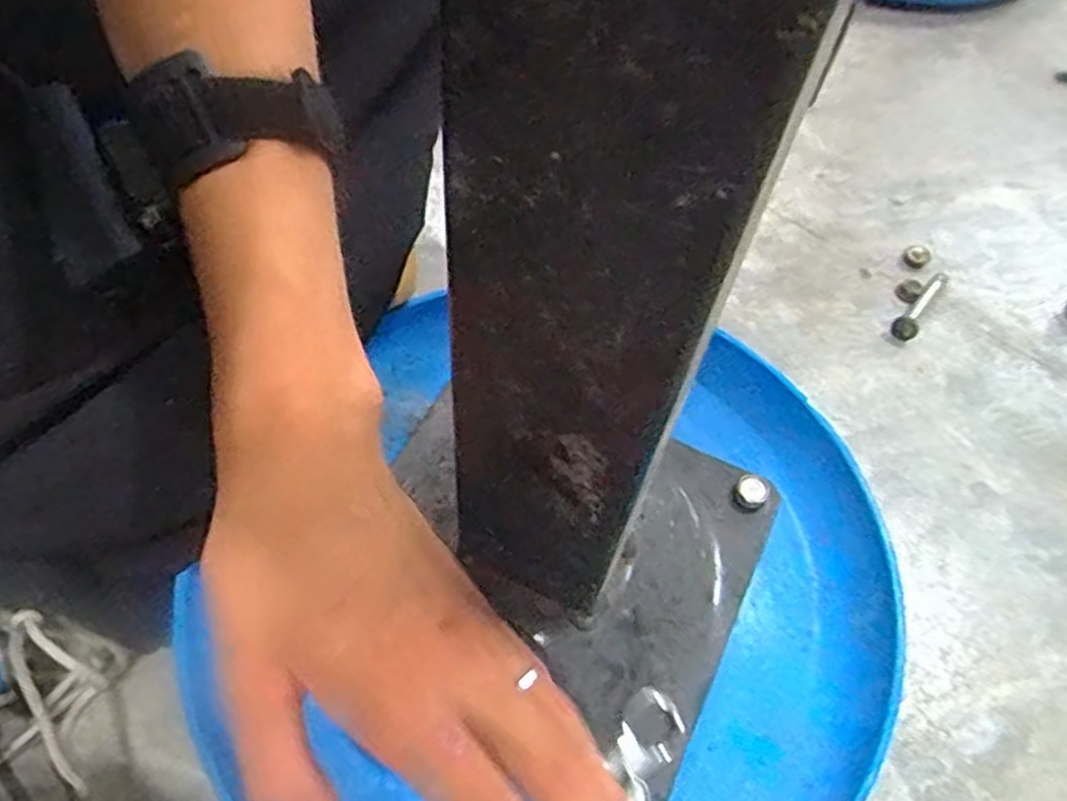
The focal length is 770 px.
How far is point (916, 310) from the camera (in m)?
0.44
